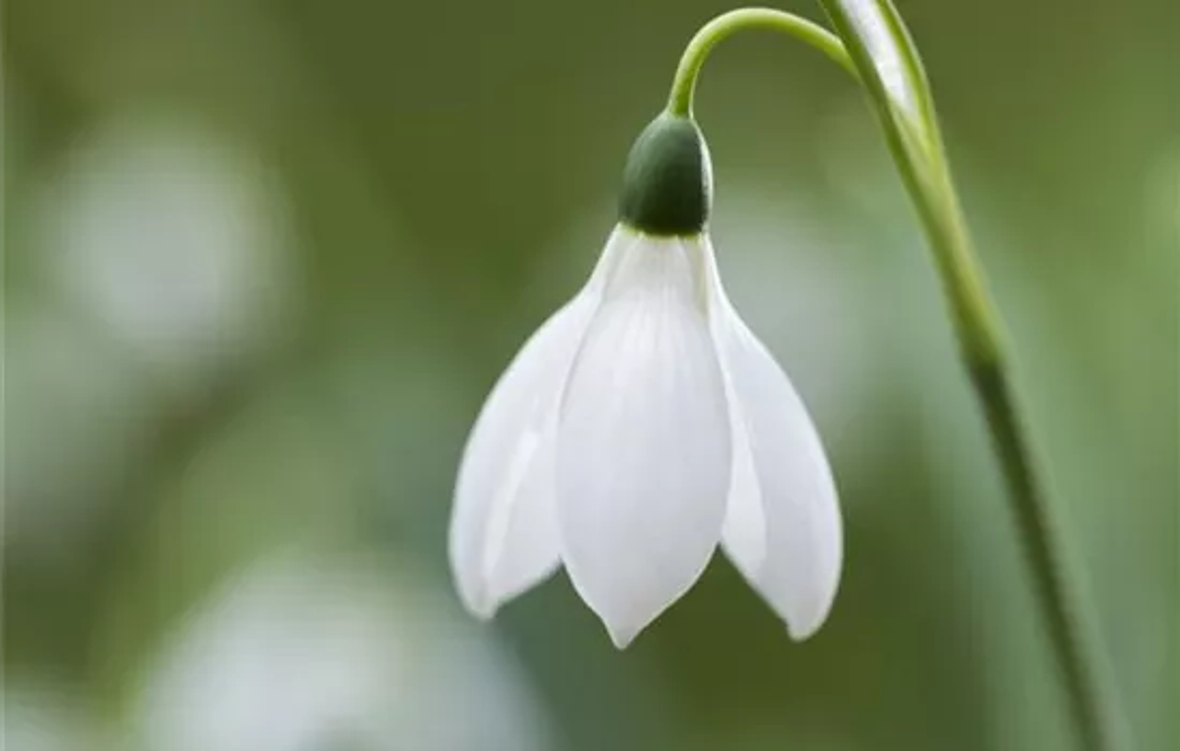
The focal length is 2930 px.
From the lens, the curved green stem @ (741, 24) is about 6.8 inches away.
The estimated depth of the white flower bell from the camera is 6.7 inches.
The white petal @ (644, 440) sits 6.7 inches from the camera.
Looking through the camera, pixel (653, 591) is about 6.5 inches away.
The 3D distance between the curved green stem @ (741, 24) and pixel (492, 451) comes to 1.3 inches.
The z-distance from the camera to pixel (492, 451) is 7.2 inches.
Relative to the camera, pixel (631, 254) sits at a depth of 7.0 inches.
